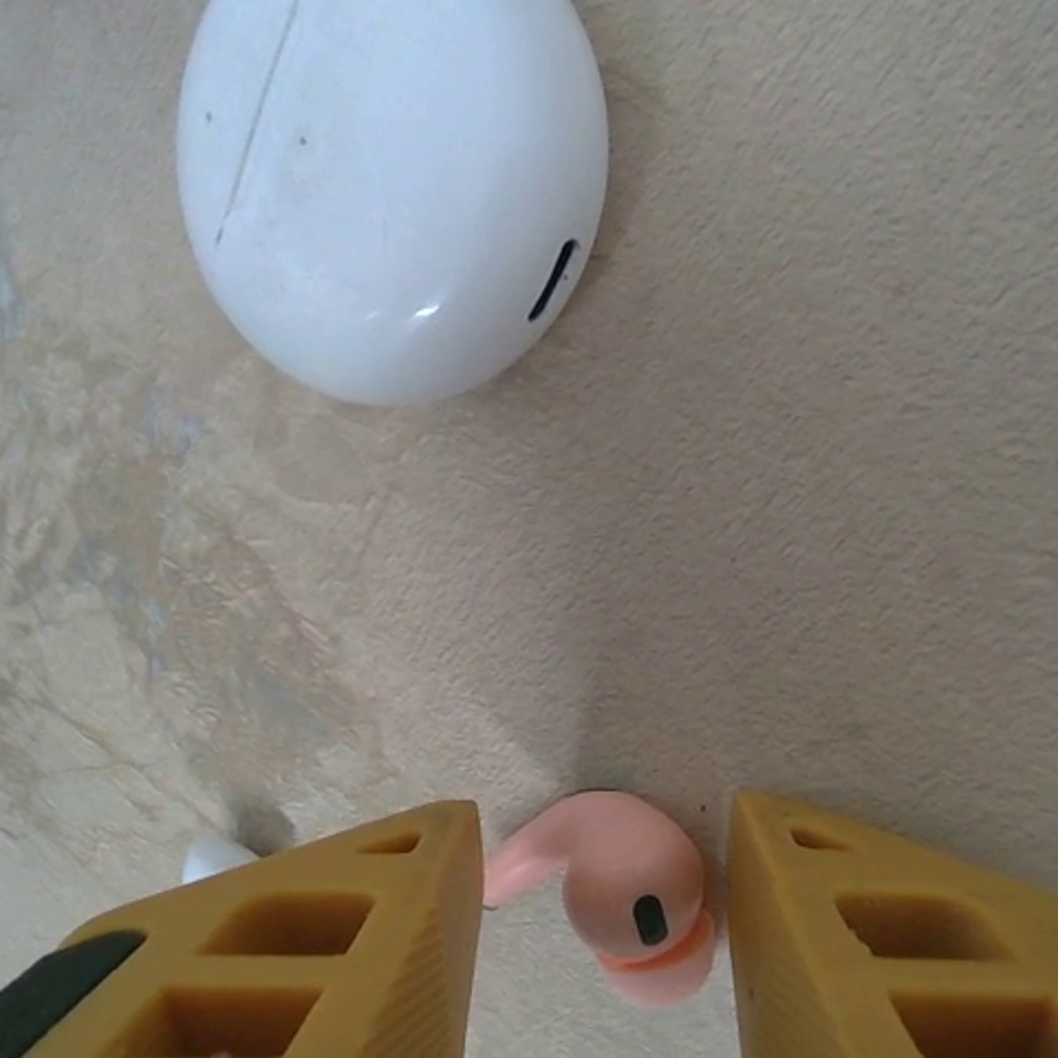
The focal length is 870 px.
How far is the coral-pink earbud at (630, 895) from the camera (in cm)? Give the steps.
Actual size: about 2.6 cm
Opposite edges: (522, 825), (715, 950)
Apparent size = sqrt((715 - 522)^2 + (950 - 825)^2) = 230 px
Depth = focal length * actual size / apparent size = 870 * 2.6 / 230 = 9.8 cm
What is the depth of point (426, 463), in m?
0.108
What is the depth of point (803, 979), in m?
0.063
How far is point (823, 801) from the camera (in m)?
0.089
